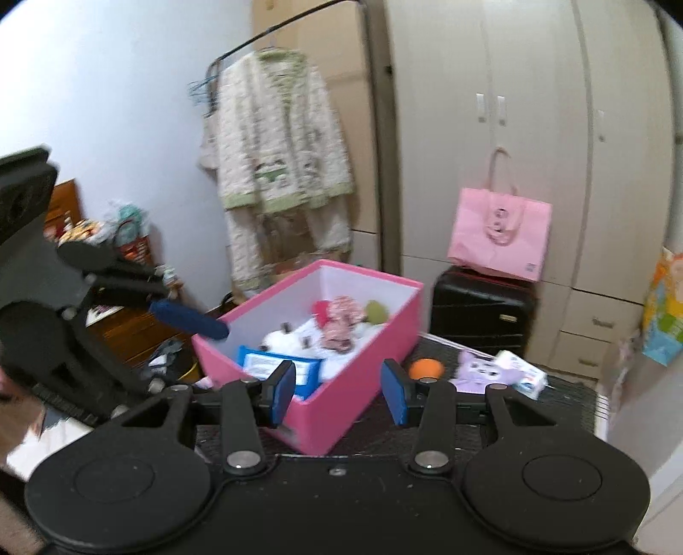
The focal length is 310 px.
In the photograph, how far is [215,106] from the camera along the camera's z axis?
129.9cm

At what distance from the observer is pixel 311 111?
3.647 feet

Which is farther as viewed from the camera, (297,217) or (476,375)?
(297,217)

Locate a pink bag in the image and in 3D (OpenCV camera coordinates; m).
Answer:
(500, 237), at (0.518, -0.190, 0.905)

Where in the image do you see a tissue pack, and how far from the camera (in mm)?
(527, 372), 395 mm

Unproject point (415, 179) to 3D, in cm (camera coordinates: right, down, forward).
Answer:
(29.3, -44.0, 110.3)

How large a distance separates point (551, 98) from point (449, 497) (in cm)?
114.3

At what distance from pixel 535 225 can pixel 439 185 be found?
381 mm

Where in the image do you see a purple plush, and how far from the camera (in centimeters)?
(476, 369), 40.4 centimeters

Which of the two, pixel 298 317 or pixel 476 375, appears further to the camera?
pixel 298 317

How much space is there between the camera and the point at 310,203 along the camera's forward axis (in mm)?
1242

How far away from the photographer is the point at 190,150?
138.5 cm

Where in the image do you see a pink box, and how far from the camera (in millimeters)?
(363, 387), 385 millimeters

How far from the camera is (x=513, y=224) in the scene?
87.7 centimetres

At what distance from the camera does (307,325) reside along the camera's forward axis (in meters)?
0.581

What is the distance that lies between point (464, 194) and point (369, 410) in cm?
84.4

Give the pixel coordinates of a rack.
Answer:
(311, 11)

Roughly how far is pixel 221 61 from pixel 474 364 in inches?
64.46

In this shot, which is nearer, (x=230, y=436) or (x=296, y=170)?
(x=230, y=436)

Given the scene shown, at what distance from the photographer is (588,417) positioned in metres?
0.329

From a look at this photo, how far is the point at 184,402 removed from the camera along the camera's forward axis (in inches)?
3.21

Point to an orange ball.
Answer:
(424, 368)

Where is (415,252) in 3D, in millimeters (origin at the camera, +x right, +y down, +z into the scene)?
(314, -178, 1241)
